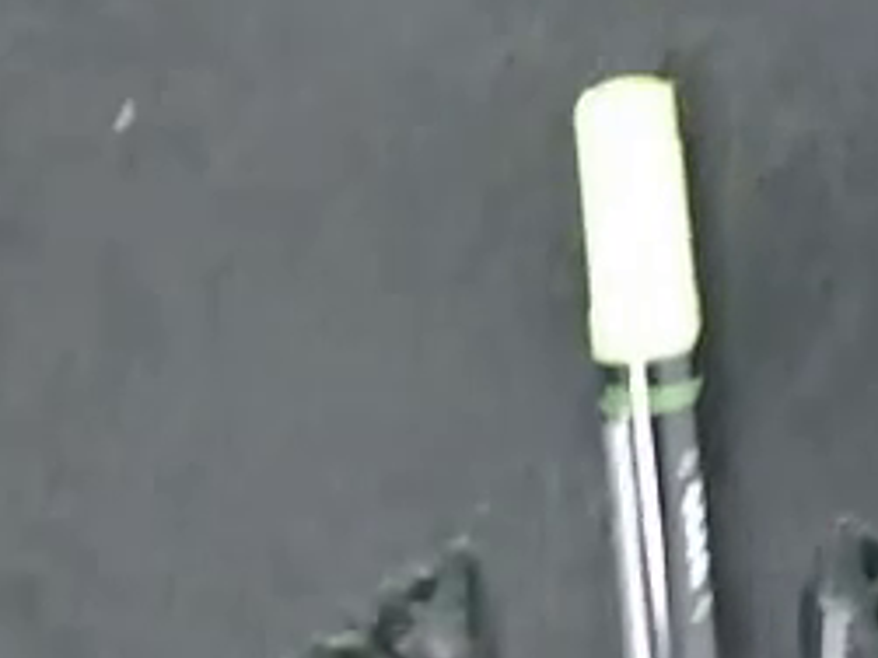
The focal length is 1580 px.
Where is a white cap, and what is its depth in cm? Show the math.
Position in the image: (645, 316)
Endpoints: (627, 77), (646, 360)
Size in the image = √((646 - 627)² + (360 - 77)²) = 284 px
Actual size ≈ 2.8 cm
Distance from the camera = focal length · actual size / size in the image = 1580 · 2.8 / 284 = 15.6 cm
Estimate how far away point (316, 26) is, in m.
0.159
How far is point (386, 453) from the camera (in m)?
0.168
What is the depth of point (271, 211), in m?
0.162
